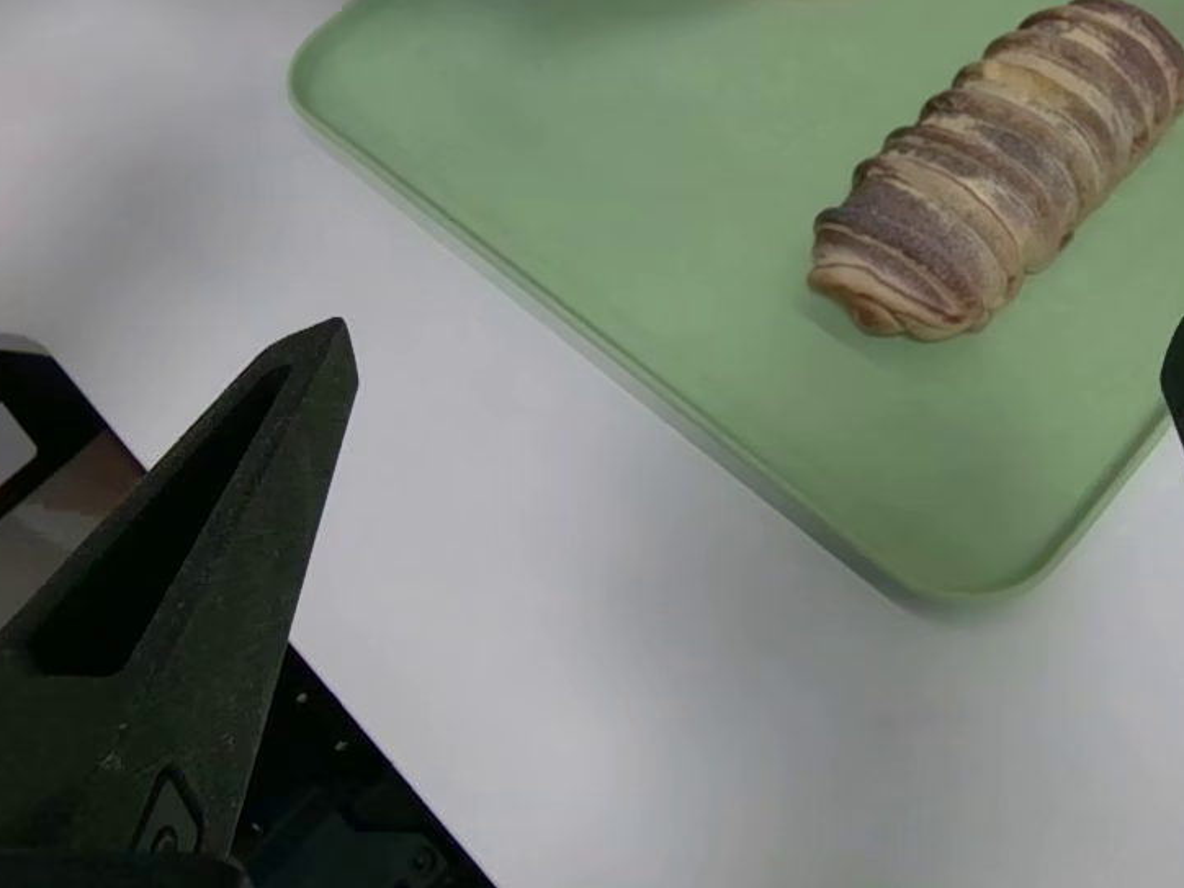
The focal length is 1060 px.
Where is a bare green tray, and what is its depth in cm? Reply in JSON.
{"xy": [615, 102], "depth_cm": 43.5}
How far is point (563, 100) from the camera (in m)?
0.441
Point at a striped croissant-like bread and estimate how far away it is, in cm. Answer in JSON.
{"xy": [986, 180], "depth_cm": 33.7}
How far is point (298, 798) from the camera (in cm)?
42.4
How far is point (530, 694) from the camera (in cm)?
33.4
